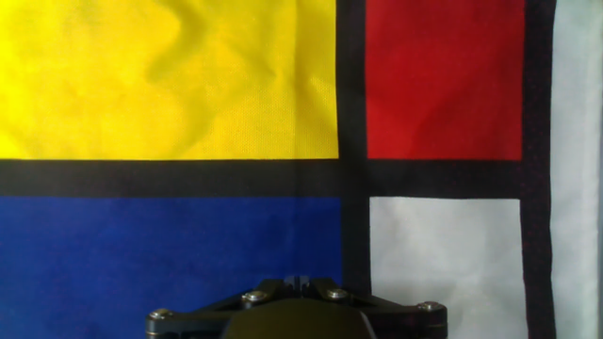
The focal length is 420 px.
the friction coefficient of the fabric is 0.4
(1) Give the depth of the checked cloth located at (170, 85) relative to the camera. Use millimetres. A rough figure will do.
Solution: 296 mm.
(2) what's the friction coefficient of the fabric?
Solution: it's 0.4
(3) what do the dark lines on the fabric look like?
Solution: they're thick, straight black bands that cross each other and split the fabric into rectangular blocks.
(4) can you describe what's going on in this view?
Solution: the camera is looking at a piece of fabric printed with yellow, red, blue and white blocks divided by thick black lines. part of a dark gripper with metal screws shows at the bottom, and it isn't visibly holding anything.
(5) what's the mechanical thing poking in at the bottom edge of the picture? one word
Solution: gripper
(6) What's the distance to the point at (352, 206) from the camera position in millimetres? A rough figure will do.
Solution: 297 mm.
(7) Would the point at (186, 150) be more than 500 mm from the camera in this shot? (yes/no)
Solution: No.
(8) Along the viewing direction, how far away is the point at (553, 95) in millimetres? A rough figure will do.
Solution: 291 mm.
